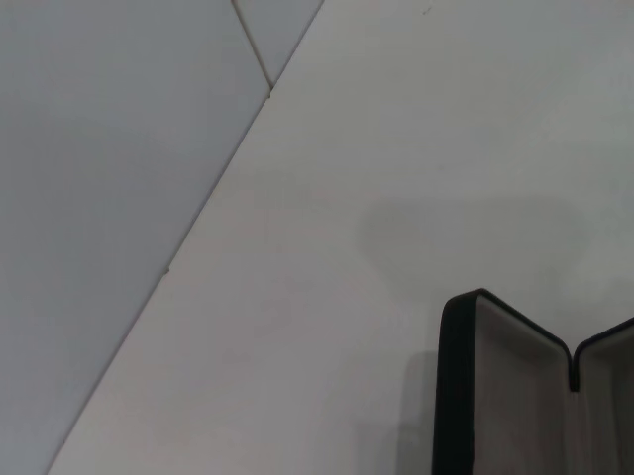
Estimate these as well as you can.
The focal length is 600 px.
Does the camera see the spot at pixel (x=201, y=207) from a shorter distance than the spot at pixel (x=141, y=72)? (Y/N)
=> N
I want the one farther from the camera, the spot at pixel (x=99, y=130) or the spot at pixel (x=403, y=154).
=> the spot at pixel (x=403, y=154)
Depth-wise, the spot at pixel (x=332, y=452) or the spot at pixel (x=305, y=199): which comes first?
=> the spot at pixel (x=332, y=452)
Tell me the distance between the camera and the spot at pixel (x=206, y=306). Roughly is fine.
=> 319 mm
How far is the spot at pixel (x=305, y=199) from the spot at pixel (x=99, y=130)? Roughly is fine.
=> 117 mm
